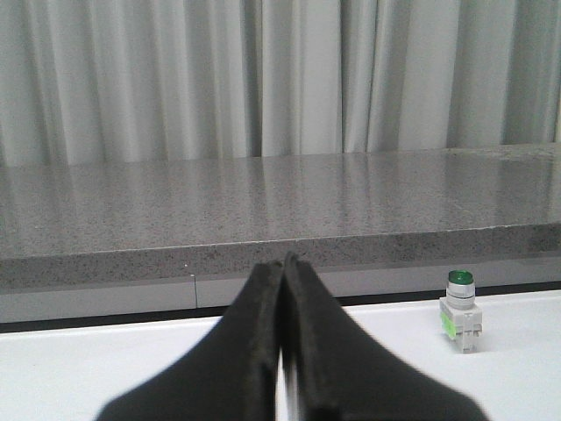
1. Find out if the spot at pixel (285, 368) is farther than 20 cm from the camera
No
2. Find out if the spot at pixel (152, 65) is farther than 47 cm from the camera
Yes
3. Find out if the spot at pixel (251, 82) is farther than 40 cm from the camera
Yes
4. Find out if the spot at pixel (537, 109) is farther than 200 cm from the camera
No
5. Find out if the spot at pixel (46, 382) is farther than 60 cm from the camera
No
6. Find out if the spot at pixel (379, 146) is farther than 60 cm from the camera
Yes
